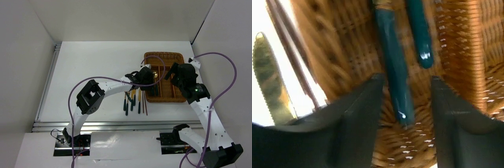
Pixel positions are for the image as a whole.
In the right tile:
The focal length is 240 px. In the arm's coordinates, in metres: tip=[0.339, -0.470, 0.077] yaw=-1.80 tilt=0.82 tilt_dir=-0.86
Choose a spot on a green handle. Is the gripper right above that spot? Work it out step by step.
Green handle: pixel (396, 69)
Going straight down, the gripper lands at: (376, 63)
Offset right in the image: about 0.011 m
Offset up in the image: about -0.005 m
Image right, in the arm's axes = (cos(yaw), sin(yaw)) = (cos(-1.80), sin(-1.80)) = (-0.227, -0.974)
Image up, in the arm's axes = (-sin(yaw), cos(yaw)) = (0.974, -0.227)
Move = offset right * image right + offset up * image up = 0.011 * (-0.227, -0.974) + (-0.005) * (0.974, -0.227) = (-0.007, -0.010) m
Goal = tip + move = (0.339, -0.470) + (-0.007, -0.010) = (0.332, -0.480) m
Distance to move = sqrt((-0.007)^2 + (-0.010)^2) = 0.012 m
Lined up (within 0.02 m)? 0.012 < 0.02, so yes
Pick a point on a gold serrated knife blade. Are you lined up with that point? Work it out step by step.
Gold serrated knife blade: pixel (269, 78)
Going straight down, the gripper lands at: (376, 63)
Offset right in the image: about -0.073 m
Offset up in the image: about -0.004 m
Image right, in the arm's axes = (cos(yaw), sin(yaw)) = (cos(-1.80), sin(-1.80)) = (-0.227, -0.974)
Image up, in the arm's axes = (-sin(yaw), cos(yaw)) = (0.974, -0.227)
Move = offset right * image right + offset up * image up = -0.073 * (-0.227, -0.974) + (-0.004) * (0.974, -0.227) = (0.013, 0.072) m
Goal = tip + move = (0.339, -0.470) + (0.013, 0.072) = (0.352, -0.398) m
Distance to move = sqrt(0.013^2 + 0.072^2) = 0.073 m
Lined up (within 0.02 m)? 0.073 >= 0.02, so no
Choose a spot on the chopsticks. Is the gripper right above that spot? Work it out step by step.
Chopsticks: pixel (287, 39)
Going straight down, the gripper lands at: (376, 63)
Offset right in the image: about -0.060 m
Offset up in the image: about 0.022 m
Image right, in the arm's axes = (cos(yaw), sin(yaw)) = (cos(-1.80), sin(-1.80)) = (-0.227, -0.974)
Image up, in the arm's axes = (-sin(yaw), cos(yaw)) = (0.974, -0.227)
Move = offset right * image right + offset up * image up = -0.060 * (-0.227, -0.974) + 0.022 * (0.974, -0.227) = (0.035, 0.053) m
Goal = tip + move = (0.339, -0.470) + (0.035, 0.053) = (0.374, -0.417) m
Distance to move = sqrt(0.035^2 + 0.053^2) = 0.064 m
Lined up (within 0.02 m)? 0.064 >= 0.02, so no
